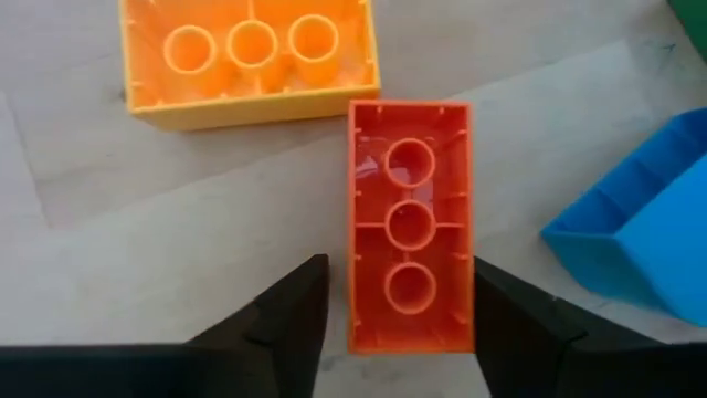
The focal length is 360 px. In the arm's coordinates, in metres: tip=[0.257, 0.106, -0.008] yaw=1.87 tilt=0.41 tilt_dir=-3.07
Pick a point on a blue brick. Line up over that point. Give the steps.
Blue brick: at (641, 238)
Spot straight below the gripper: (389, 265)
Offset right in the picture ≈ 0.055 m
Offset up in the picture ≈ 0.009 m
Picture right, in the arm's axes = (cos(yaw), sin(yaw)) = (cos(1.87), sin(1.87)) = (-0.295, 0.956)
Picture up, in the arm's axes = (-sin(yaw), cos(yaw)) = (-0.956, -0.295)
Move = offset right · picture right + offset up · picture up = 0.055 · (-0.295, 0.956) + 0.009 · (-0.956, -0.295) = (-0.025, 0.050) m
Target = tip + move = (0.257, 0.106) + (-0.025, 0.050) = (0.232, 0.156) m
Distance to move = √((-0.025)² + 0.050²) = 0.056 m
Already lined up (within 0.02 m)? 0.056 ≥ 0.02, so no
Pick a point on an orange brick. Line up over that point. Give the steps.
Orange brick: at (410, 254)
Spot straight below the gripper: (389, 265)
Offset right in the picture ≈ 0.002 m
Offset up in the picture ≈ 0.006 m
Picture right, in the arm's axes = (cos(yaw), sin(yaw)) = (cos(1.87), sin(1.87)) = (-0.295, 0.956)
Picture up, in the arm's axes = (-sin(yaw), cos(yaw)) = (-0.956, -0.295)
Move = offset right · picture right + offset up · picture up = 0.002 · (-0.295, 0.956) + 0.006 · (-0.956, -0.295) = (-0.006, 0.000) m
Target = tip + move = (0.257, 0.106) + (-0.006, 0.000) = (0.251, 0.106) m
Distance to move = √((-0.006)² + 0.000²) = 0.006 m
Already lined up (within 0.02 m)? 0.006 < 0.02, so yes
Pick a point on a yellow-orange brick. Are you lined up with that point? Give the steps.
Yellow-orange brick: at (252, 55)
Spot straight below the gripper: (389, 265)
Offset right in the picture ≈ -0.038 m
Offset up in the picture ≈ 0.055 m
Picture right, in the arm's axes = (cos(yaw), sin(yaw)) = (cos(1.87), sin(1.87)) = (-0.295, 0.956)
Picture up, in the arm's axes = (-sin(yaw), cos(yaw)) = (-0.956, -0.295)
Move = offset right · picture right + offset up · picture up = -0.038 · (-0.295, 0.956) + 0.055 · (-0.956, -0.295) = (-0.041, -0.053) m
Target = tip + move = (0.257, 0.106) + (-0.041, -0.053) = (0.216, 0.053) m
Distance to move = √((-0.041)² + (-0.053)²) = 0.067 m
Lined up (within 0.02 m)? 0.067 ≥ 0.02, so no
